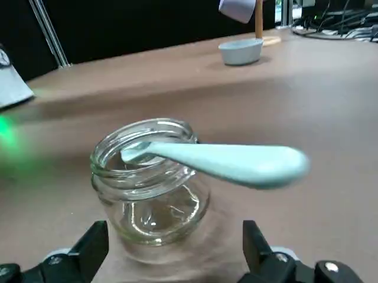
I need to know if pixel column 87, row 222 is closer than 20 in to the camera.
Answer:
Yes
How far are pixel column 358, row 207 and pixel column 240, row 49 from each other?
Answer:
19.5 in
how far away is pixel column 358, row 207 from the camera in this shot
Answer:
6.7 in
how much deeper in the frame is pixel column 171, row 56 than pixel column 149, row 95
Answer:
15.6 in
Depth check: which is nearer the camera, pixel column 259, row 172 or pixel column 240, row 49?
Answer:
Pixel column 259, row 172
What is the depth value of pixel column 322, row 224?
Answer:
6.4 in
